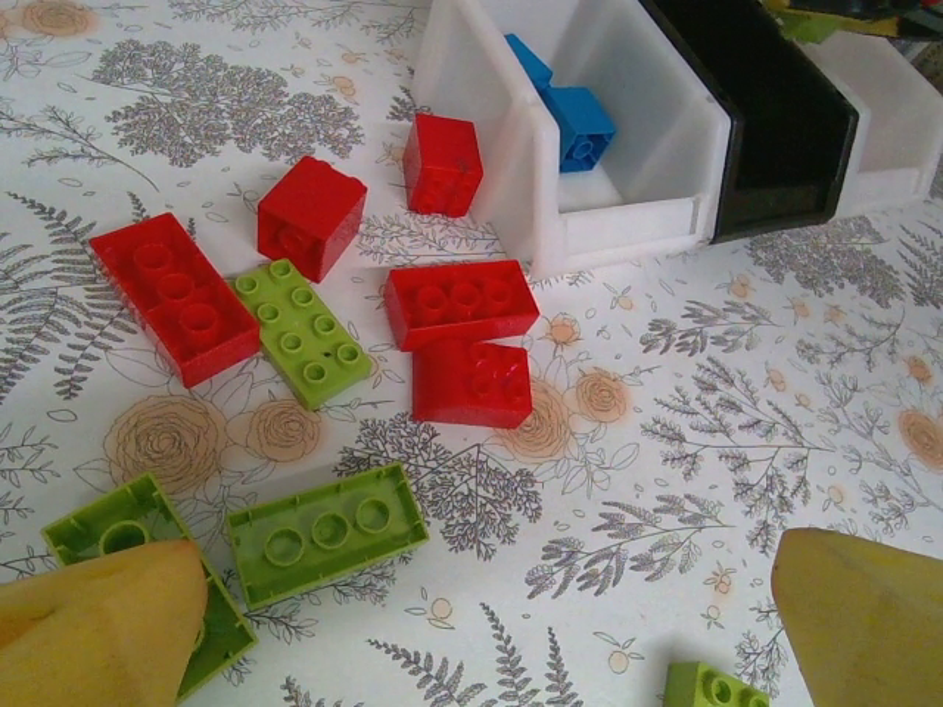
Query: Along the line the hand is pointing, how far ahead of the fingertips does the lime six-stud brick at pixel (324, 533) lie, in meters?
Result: ~0.084 m
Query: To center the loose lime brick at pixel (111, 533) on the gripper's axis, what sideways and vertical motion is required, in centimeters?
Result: left by 11.2 cm, down by 5.2 cm
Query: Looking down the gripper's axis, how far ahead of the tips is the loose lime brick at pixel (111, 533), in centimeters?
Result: ~6.1 cm
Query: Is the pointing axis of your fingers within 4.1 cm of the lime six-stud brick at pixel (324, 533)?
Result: nope
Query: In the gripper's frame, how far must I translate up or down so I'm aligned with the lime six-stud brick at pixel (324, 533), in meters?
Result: down by 0.073 m
